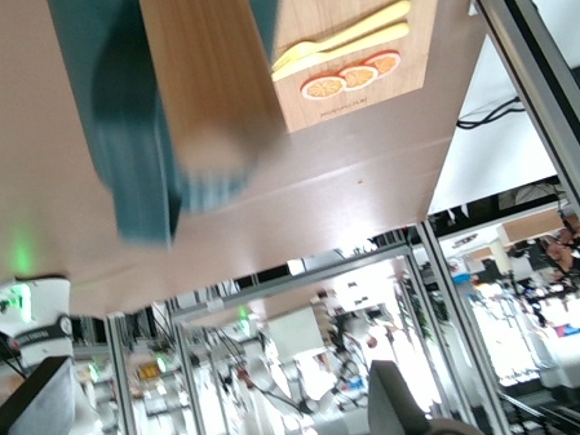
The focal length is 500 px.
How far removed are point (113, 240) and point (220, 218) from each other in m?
0.232

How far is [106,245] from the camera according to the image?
1.046 meters

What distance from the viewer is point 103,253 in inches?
42.82

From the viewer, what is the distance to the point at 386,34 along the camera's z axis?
0.566 m

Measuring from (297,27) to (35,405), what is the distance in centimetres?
47.0

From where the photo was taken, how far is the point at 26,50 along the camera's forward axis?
1.472 feet

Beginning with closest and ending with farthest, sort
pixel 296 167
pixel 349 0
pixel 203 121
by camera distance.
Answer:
pixel 203 121, pixel 349 0, pixel 296 167

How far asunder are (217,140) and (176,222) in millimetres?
75

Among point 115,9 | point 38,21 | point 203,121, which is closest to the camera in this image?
point 203,121

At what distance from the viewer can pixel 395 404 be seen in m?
0.127

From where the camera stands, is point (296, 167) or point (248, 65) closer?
point (248, 65)

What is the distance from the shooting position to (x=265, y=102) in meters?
0.101

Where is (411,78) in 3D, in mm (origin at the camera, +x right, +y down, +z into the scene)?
(167, -194, 700)

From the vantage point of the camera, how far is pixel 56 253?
1.005 metres

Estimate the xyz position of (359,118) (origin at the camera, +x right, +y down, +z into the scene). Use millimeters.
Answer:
(111, -161, 813)

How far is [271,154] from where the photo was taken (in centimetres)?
10.9

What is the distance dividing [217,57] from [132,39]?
38 mm

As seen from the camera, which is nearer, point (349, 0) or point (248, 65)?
point (248, 65)

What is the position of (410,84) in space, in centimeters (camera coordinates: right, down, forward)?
(17.0, -19.0, 72.1)

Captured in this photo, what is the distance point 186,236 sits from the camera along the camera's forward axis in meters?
1.151

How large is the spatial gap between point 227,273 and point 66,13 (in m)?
1.552

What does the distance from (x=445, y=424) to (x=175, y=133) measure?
0.093 metres

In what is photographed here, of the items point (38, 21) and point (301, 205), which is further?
point (301, 205)
